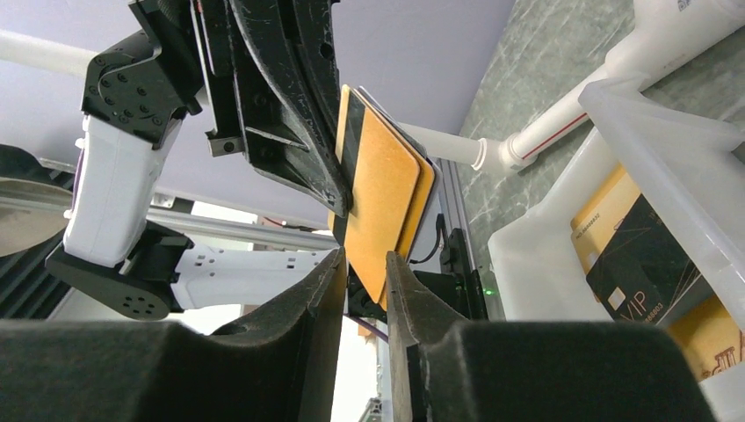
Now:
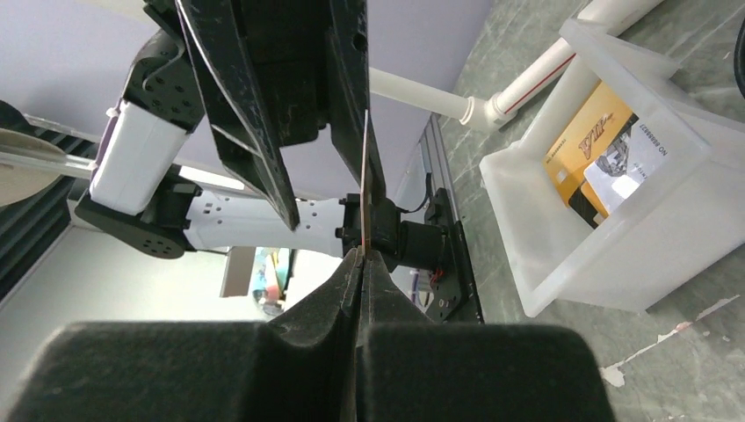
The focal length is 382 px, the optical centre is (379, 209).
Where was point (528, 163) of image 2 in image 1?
[550, 237]
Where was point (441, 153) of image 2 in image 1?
[456, 188]
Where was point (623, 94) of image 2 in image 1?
[672, 220]
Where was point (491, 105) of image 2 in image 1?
[506, 150]
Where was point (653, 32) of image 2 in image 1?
[704, 83]
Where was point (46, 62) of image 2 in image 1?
[54, 109]
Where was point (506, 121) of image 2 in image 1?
[524, 166]
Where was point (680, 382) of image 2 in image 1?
out of view
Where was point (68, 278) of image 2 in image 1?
hidden
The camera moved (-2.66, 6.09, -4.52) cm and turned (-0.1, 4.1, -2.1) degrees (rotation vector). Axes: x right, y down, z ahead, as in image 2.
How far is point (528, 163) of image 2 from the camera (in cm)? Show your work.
Match in image 1: (550, 237)
Lens distortion: small
Without the rotation = (550, 237) rotated by (0.1, -4.1, 2.1) degrees = (517, 241)
Disparity in y = 241 - 163 = 78 px
Pixels from centre = 241 - 209 = 32 px
Depth = (focal length × move down - pixels from centre × move ahead) / disparity = (382 × 6.09 - 32 × (-4.52)) / 78 = (2326.38 - (-144.64)) / 78 = 2471.02 / 78 = 31.7 cm
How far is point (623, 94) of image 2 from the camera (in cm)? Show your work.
Match in image 1: (672, 220)
Lens distortion: small
Without the rotation = (672, 220) rotated by (0.1, -4.1, 2.1) degrees = (630, 229)
Disparity in y = 229 - 94 = 135 px
Pixels from centre = 229 - 209 = 20 px
Depth = (focal length × move down - pixels from centre × move ahead) / disparity = (382 × 6.09 - 20 × (-4.52)) / 135 = (2326.38 - (-90.4)) / 135 = 2416.78 / 135 = 17.9 cm
